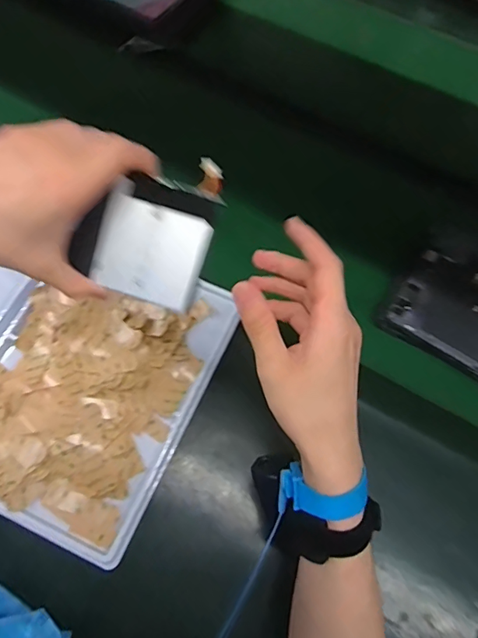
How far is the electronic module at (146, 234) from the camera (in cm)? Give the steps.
Edge pixels: (206, 157), (158, 306)
Physical size ≈ 11.7 cm
Apparent size = √((206 - 158)² + (306 - 157)²) = 157 px
Focal length ≈ 460 px
Distance from the camera = focal length × physical size / apparent size = 460 × 11.7 / 157 = 34.3 cm
